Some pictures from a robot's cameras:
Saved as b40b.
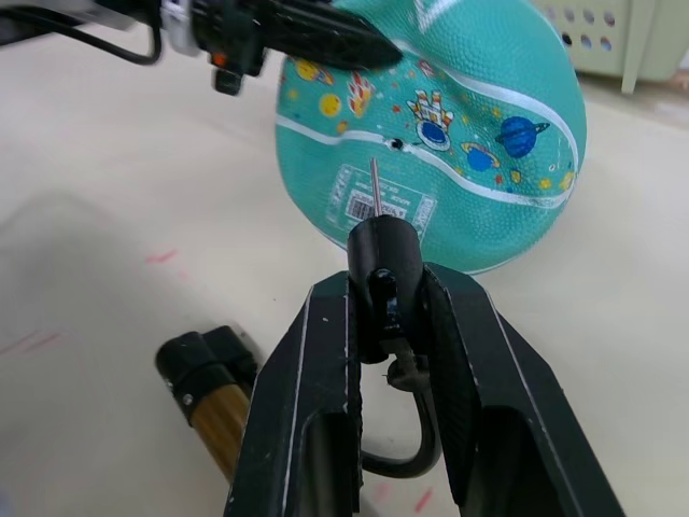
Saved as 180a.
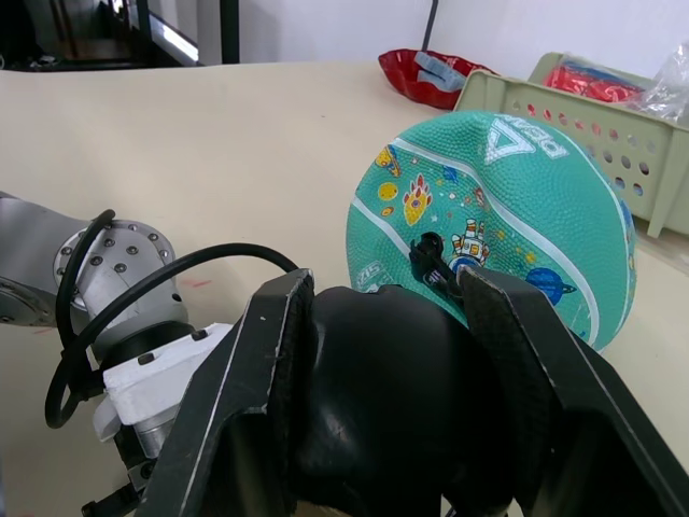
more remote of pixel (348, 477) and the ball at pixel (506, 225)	the ball at pixel (506, 225)
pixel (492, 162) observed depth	22cm
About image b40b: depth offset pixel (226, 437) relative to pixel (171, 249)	-12cm
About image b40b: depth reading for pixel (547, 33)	19cm
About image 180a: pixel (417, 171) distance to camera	27cm
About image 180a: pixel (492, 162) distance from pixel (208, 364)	20cm
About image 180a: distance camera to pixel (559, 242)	20cm
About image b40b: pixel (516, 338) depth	7cm
